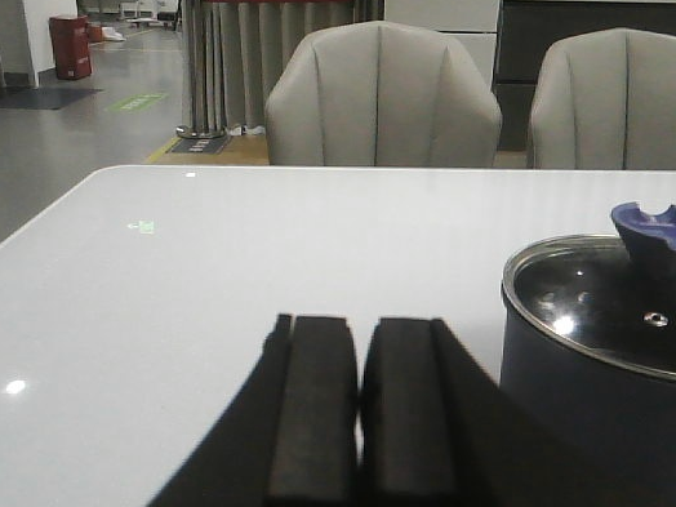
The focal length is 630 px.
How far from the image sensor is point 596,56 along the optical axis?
1.289 meters

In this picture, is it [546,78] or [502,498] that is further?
[546,78]

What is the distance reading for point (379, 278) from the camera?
0.589 m

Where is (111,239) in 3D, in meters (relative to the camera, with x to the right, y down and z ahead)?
(-0.233, -0.015, 0.669)

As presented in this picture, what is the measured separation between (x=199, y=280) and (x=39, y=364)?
15.4 cm

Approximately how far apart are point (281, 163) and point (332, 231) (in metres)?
0.624

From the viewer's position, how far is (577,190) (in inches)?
32.36

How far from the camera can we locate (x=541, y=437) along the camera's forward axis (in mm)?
80

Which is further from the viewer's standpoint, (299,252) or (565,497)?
(299,252)

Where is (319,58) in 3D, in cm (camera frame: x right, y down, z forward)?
(-4.0, -41.0, 131.3)

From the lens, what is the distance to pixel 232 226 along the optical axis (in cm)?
70.1

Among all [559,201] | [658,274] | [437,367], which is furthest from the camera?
[559,201]

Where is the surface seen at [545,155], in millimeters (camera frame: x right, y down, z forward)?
(411, -194, 1231)

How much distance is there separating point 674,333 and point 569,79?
107.6 cm

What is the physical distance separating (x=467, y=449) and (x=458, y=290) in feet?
1.622

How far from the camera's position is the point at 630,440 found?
0.317 metres

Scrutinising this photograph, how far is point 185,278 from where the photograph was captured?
0.588 m

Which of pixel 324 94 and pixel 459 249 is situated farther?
pixel 324 94

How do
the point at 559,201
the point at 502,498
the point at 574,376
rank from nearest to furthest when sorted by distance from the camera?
the point at 502,498 < the point at 574,376 < the point at 559,201

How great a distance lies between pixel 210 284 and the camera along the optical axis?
1.895ft

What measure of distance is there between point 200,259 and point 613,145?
1033mm

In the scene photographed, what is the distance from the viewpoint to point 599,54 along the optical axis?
1291mm

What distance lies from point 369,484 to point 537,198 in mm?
761
